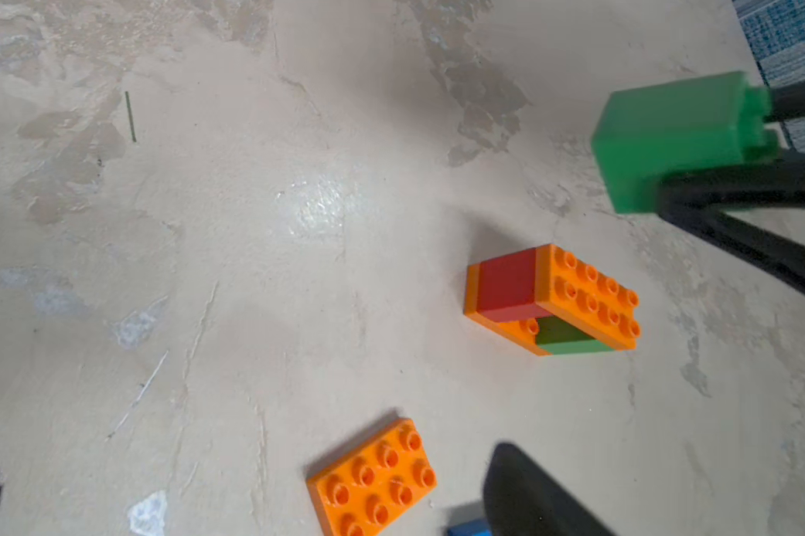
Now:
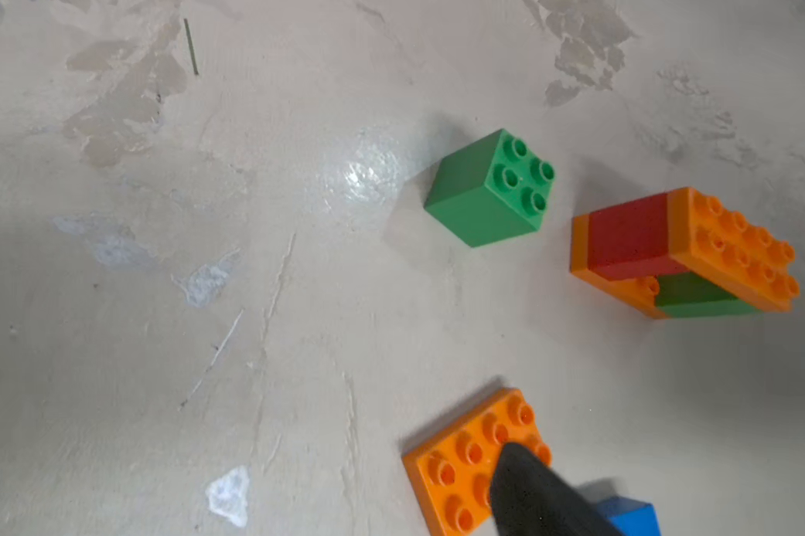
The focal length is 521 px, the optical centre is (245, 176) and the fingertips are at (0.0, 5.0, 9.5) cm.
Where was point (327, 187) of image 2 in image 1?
[248, 240]
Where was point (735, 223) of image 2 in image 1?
[588, 275]
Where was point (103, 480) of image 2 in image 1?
[35, 504]
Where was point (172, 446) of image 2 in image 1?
[99, 473]
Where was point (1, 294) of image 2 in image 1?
out of view
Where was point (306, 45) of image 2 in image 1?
[234, 114]
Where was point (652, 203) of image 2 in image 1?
[525, 256]
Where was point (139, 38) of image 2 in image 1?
[84, 108]
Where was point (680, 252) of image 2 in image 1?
[543, 300]
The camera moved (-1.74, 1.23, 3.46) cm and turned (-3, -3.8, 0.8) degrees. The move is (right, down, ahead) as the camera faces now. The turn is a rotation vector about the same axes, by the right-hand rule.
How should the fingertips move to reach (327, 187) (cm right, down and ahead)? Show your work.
Match in image 1: (248, 240)
Lens distortion: small
Corrected for the turn = (248, 240) rotated by (3, 3.8, -0.8) degrees = (283, 212)
Disparity in x = 283 - 327 = -44 px
Pixels from centre = 283 - 245 = 38 px
Depth = (focal length * move right - pixels from centre * move ahead) / disparity = (521 * (-1.74) - 38 * 3.46) / (-44) = (-906.54 - 131.48) / (-44) = -1038.02 / (-44) = 23.6 cm
Right of the camera = (x - centre x) * depth / focal length = (327 - 245) * 23.6 / 521 = 3.7 cm
Down from the camera = (y - centre y) * depth / focal length = (187 - 176) * 23.6 / 521 = 0.5 cm
Offset = (right, down, depth) - fingertips = (3.7, 0.5, 23.6) - (0.0, 5.0, 9.5) = (3.7, -4.5, 14.1) cm
Between the fingers? no
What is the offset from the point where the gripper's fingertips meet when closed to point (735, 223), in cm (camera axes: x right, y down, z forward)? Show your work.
Match in image 1: (588, 275)
Lens distortion: small
Corrected for the turn = (588, 275) rotated by (3, 3.8, -0.8) degrees = (638, 246)
Disparity in x = 638 - 735 = -97 px
Pixels from centre = 638 - 245 = 393 px
Depth = (focal length * move right - pixels from centre * move ahead) / disparity = (521 * (-1.74) - 393 * 3.46) / (-97) = (-906.54 - 1359.78) / (-97) = -2266.32 / (-97) = 23.4 cm
Right of the camera ~ 22.2 cm
Down from the camera ~ 2.0 cm
Offset = (right, down, depth) - fingertips = (22.2, 2.0, 23.4) - (0.0, 5.0, 9.5) = (22.2, -3.0, 13.9) cm
Between the fingers? no
